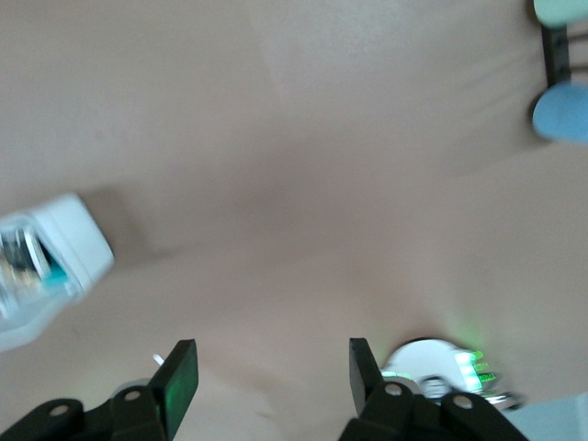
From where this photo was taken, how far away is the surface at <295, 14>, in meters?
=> Roughly 0.506m from the viewpoint.
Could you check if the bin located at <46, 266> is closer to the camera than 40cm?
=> No.
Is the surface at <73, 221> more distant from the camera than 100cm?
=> No.
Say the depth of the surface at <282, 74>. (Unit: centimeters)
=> Maybe 53.8cm.
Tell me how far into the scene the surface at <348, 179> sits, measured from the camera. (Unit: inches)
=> Approximately 23.6in.
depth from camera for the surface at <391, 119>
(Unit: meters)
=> Around 0.560m.
